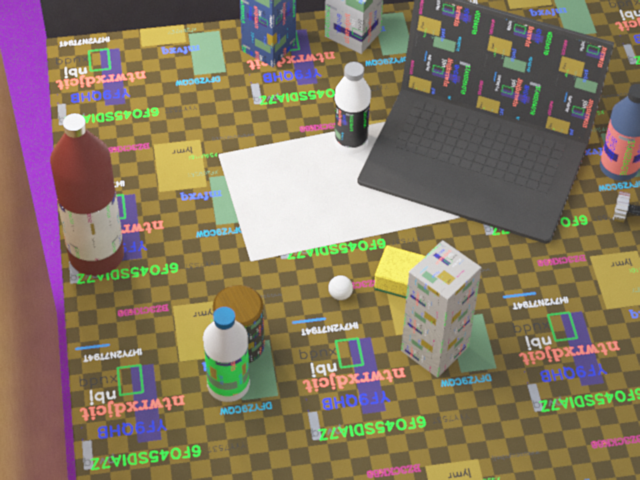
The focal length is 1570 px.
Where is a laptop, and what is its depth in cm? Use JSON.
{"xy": [490, 117], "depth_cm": 263.9}
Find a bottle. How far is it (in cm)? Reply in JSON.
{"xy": [87, 199], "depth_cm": 229.7}
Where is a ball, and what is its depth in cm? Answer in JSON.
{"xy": [340, 287], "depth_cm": 239.7}
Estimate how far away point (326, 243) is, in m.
2.489
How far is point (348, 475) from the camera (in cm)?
224.0
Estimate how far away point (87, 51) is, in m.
2.737
